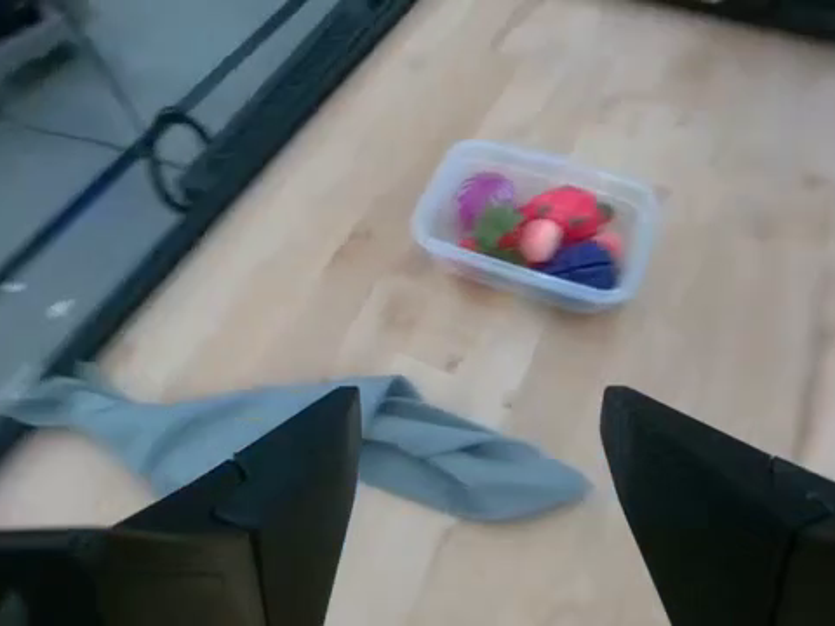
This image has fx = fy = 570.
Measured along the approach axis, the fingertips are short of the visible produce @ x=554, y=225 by 33.3 centimetres.
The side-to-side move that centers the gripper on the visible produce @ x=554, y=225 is 8.0 centimetres to the right.
